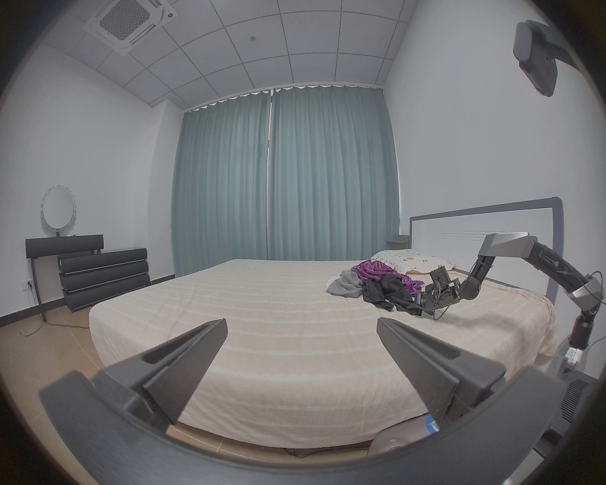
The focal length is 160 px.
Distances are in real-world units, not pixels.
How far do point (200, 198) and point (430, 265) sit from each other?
9.035 feet

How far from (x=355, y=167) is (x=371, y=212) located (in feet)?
1.98

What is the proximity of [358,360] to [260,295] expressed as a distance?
1.730ft

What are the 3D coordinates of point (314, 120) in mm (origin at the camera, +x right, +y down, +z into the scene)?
(165, -1648, 1890)

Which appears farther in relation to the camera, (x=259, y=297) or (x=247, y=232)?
(x=247, y=232)

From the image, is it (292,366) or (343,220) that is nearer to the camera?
(292,366)

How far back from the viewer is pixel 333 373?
29.3 cm

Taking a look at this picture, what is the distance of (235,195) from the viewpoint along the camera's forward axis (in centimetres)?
204.8

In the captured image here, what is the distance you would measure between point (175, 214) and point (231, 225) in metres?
1.06

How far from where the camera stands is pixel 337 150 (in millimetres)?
1900

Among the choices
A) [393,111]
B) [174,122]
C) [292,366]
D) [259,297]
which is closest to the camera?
[292,366]

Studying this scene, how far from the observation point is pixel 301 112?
6.216 feet

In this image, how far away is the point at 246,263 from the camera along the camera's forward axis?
1517 millimetres

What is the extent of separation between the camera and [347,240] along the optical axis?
196.9 cm

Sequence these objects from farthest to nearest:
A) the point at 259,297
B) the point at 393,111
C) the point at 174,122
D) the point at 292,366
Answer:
1. the point at 174,122
2. the point at 393,111
3. the point at 259,297
4. the point at 292,366

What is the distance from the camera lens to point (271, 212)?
6.636ft

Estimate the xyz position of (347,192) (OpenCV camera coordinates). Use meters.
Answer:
(0.547, -0.620, 1.931)

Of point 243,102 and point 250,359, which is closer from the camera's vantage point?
point 250,359

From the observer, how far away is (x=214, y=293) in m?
0.73

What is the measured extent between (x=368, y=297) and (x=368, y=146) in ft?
6.58

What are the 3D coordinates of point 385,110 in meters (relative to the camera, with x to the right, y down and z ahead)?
(1.182, -1.872, 1.775)

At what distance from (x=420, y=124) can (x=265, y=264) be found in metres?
2.08

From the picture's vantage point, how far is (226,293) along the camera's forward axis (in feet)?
2.42
